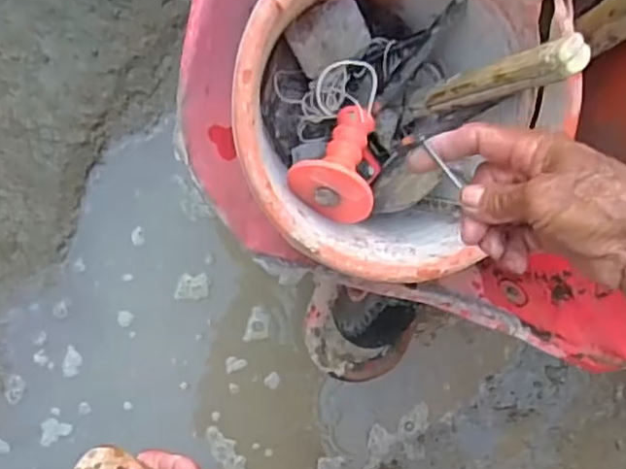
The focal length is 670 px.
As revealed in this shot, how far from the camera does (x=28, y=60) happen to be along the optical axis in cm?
107.5

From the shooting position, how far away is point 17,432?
104.8cm

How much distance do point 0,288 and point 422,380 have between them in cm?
69.2

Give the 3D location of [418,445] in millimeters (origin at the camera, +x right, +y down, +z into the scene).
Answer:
(179, 358, 1097)

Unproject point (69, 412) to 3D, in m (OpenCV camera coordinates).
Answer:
(-0.385, 0.284, 1.056)

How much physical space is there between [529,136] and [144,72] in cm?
79.5

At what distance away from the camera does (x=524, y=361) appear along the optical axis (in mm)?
1123

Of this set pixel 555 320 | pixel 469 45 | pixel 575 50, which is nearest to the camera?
pixel 575 50

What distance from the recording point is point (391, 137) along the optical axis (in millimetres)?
698

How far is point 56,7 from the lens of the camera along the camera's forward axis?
107.8cm

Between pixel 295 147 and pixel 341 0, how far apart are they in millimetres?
144

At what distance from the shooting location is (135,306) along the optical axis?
3.568 feet

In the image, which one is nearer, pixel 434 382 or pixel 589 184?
pixel 589 184

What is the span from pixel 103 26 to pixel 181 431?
64.1 centimetres

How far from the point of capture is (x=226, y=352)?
1.089 metres

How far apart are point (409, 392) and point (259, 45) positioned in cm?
74.9

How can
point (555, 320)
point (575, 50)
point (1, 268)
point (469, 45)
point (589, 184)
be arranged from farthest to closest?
point (1, 268), point (555, 320), point (469, 45), point (575, 50), point (589, 184)

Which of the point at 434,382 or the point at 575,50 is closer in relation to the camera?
the point at 575,50

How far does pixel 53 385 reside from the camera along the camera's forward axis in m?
1.057

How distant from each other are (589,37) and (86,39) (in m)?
0.761

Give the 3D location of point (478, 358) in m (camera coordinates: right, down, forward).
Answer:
(0.286, 0.215, 1.128)

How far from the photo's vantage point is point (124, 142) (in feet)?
3.613

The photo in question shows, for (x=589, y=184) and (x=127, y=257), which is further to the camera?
(x=127, y=257)
